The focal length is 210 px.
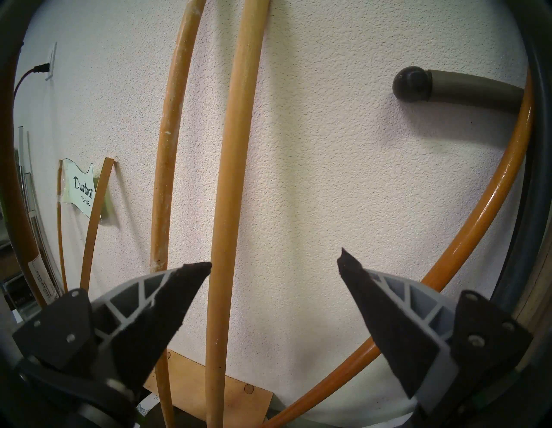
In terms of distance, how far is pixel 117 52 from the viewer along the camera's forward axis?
0.328 metres

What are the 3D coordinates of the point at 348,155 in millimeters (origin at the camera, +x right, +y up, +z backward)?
(99, 72, -269)

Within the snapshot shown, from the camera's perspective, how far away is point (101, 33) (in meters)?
0.326

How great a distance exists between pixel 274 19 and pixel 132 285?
1.085 feet

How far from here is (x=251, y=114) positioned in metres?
0.235

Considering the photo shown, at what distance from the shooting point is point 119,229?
18.72 inches

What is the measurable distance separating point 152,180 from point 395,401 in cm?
72.1

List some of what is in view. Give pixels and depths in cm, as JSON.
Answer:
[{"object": "dowel", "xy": [233, 180], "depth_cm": 23.9}]

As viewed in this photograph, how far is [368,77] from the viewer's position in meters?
0.232

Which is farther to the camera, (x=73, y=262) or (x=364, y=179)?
(x=73, y=262)

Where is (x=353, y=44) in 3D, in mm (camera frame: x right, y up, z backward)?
(98, 200, -225)

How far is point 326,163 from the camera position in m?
0.281

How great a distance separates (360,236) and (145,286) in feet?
0.931

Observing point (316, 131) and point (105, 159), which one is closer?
point (316, 131)

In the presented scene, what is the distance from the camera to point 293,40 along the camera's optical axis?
0.244 metres

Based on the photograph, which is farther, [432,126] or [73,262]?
[73,262]

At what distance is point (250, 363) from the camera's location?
1.564 feet

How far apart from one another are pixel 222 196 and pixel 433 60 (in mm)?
299
